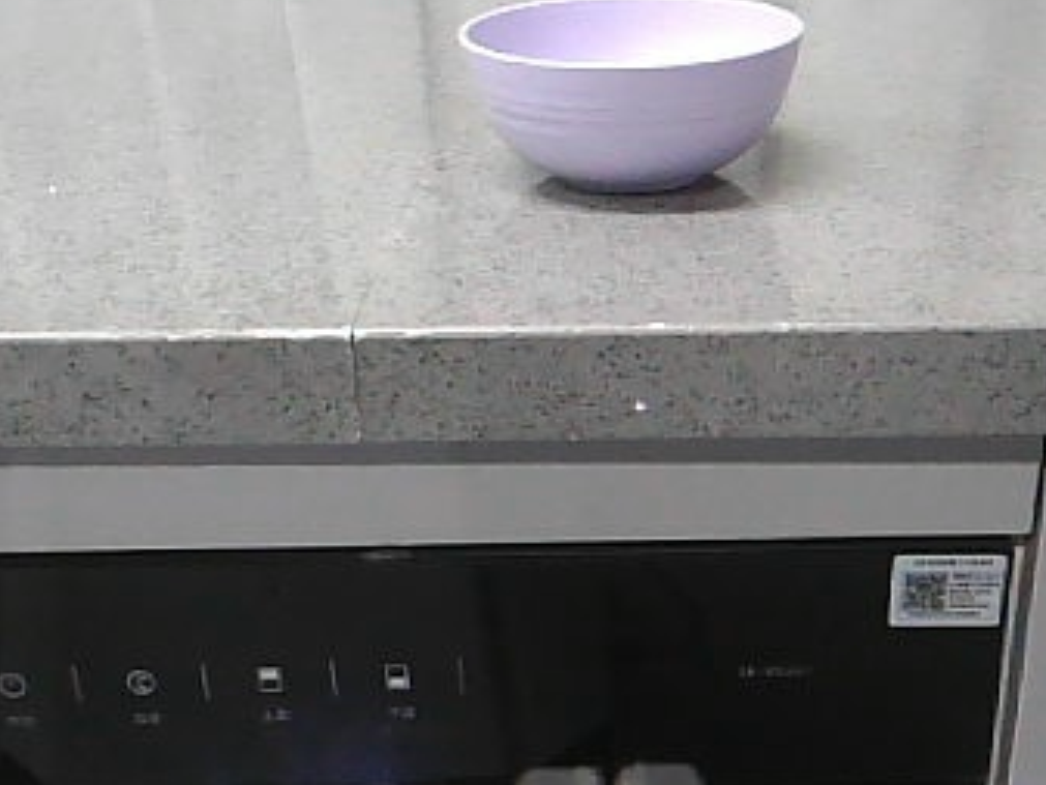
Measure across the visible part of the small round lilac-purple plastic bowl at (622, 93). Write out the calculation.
Physical size ~ 11.4 cm
Endpoints: (482, 93), (783, 93)
Size in the image = 783 - 482 = 301 px
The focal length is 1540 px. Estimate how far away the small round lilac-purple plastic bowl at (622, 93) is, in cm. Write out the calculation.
Distance = focal length * physical size / size in the image = 1540 * 11.4 / 301 = 58.3 cm
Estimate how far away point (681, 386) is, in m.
0.496
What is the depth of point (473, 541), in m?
0.547
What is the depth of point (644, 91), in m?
0.555
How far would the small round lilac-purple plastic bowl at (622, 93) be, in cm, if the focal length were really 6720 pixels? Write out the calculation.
Distance = focal length * physical size / size in the image = 6720 * 11.4 / 301 = 254.5 cm
